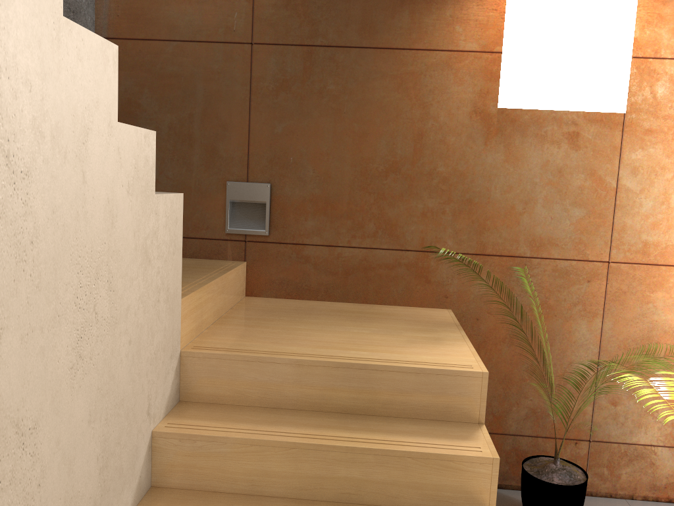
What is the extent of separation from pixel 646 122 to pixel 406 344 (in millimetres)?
1635

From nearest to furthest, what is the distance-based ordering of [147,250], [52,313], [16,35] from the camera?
[16,35] < [52,313] < [147,250]

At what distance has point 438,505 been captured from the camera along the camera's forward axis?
1748mm

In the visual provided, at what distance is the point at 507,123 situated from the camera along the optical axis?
9.24 ft

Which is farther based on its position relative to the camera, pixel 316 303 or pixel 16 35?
pixel 316 303

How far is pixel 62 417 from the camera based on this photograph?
125 centimetres

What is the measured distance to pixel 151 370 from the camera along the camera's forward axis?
5.73 ft

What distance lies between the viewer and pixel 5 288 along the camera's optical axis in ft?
3.38

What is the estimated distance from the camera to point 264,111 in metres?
2.89

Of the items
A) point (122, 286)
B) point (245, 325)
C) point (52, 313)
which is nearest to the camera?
point (52, 313)

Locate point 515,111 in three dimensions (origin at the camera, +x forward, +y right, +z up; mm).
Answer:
(2809, 857, 679)

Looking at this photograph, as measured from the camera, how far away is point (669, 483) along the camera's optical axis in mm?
2961

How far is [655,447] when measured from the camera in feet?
9.66

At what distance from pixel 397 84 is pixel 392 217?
2.12ft

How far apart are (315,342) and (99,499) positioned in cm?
94

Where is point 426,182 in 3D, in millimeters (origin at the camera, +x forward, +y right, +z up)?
(2874, 439, 348)

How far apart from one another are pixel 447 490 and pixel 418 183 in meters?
1.55

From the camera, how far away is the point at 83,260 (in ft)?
4.28

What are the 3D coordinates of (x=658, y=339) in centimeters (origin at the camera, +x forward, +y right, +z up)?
(288, 159, -43)

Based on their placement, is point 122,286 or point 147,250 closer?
point 122,286

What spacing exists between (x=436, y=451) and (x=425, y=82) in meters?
1.78

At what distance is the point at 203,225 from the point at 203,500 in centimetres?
154
